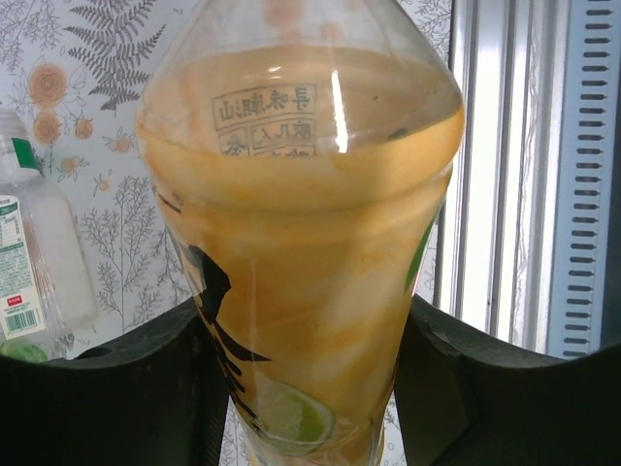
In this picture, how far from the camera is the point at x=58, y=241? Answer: 13.3in
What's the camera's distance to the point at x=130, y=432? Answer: 2.4in
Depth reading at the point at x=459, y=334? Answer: 3.4in
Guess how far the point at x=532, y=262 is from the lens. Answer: 12.3in
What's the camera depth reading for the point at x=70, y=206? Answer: 14.3in
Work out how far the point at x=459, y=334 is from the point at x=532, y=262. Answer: 10.7in
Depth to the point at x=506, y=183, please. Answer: 12.4in
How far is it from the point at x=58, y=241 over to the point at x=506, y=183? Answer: 15.5in
